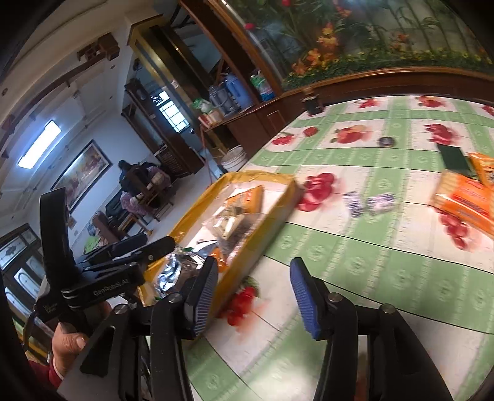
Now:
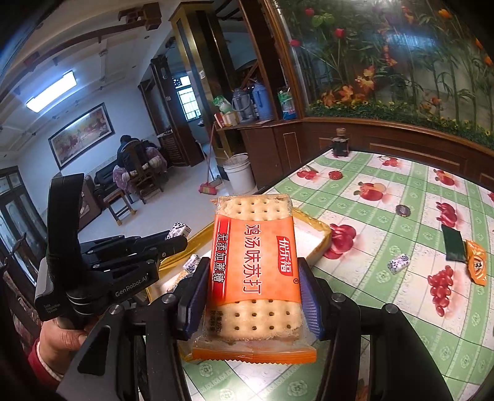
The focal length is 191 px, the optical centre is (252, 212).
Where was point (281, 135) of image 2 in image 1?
[266, 117]
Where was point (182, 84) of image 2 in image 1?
[162, 100]
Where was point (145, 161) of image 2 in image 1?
[148, 181]
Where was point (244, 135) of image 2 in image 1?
[232, 128]
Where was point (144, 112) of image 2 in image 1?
[135, 136]
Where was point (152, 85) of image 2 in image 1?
[133, 109]
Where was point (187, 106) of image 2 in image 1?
[174, 119]
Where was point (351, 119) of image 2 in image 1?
[327, 81]
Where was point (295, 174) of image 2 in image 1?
[271, 143]
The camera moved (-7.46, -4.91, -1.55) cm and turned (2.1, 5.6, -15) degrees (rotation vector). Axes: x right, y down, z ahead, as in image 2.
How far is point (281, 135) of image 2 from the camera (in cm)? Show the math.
Same point in image 1: (266, 117)
Lens distortion: too large to triangulate
Depth ≈ 144.5 cm
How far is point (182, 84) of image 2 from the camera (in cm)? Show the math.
Same point in image 1: (162, 100)
Lens distortion: too large to triangulate
Depth ≈ 416.1 cm
